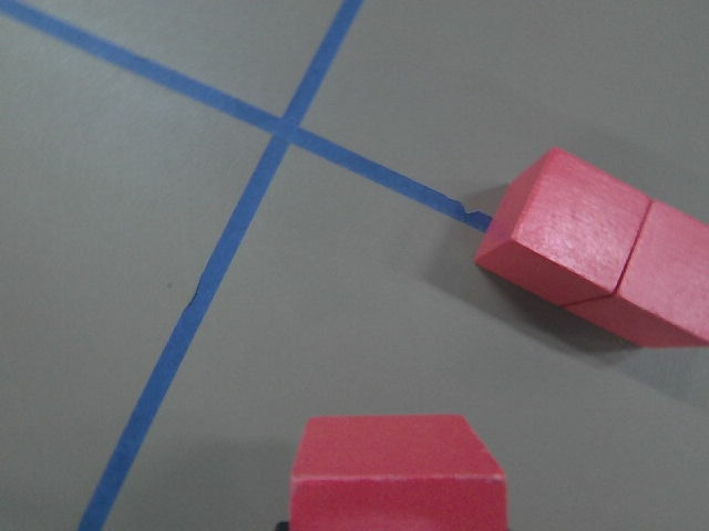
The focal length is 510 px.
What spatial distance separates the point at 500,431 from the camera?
256 mm

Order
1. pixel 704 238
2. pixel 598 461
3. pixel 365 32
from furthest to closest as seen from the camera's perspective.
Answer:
pixel 365 32 > pixel 598 461 > pixel 704 238

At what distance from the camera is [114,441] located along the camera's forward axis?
0.23 metres

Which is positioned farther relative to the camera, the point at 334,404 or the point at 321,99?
the point at 321,99

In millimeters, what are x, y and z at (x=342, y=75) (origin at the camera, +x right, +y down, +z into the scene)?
(-6, -103, 275)

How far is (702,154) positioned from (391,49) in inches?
7.36

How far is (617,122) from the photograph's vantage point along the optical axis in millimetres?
289

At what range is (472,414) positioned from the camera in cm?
25.6

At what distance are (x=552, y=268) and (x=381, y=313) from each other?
8.3cm

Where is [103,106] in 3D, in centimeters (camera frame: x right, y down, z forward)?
(-12.6, -8.1, 25.8)

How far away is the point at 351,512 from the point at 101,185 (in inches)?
8.06

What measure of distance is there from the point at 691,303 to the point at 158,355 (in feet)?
0.79

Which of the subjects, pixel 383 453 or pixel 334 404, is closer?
pixel 383 453

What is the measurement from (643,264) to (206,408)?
0.21 meters

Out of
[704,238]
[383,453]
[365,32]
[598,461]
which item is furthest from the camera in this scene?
[365,32]

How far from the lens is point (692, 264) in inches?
8.84

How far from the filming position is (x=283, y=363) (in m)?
0.25

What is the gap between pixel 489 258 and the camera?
0.25m

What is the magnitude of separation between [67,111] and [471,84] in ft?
0.69

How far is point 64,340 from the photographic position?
0.24 metres

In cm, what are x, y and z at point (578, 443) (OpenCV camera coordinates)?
(11.3, 8.8, 25.8)

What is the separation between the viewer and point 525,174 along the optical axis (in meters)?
0.25

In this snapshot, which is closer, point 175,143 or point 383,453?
point 383,453
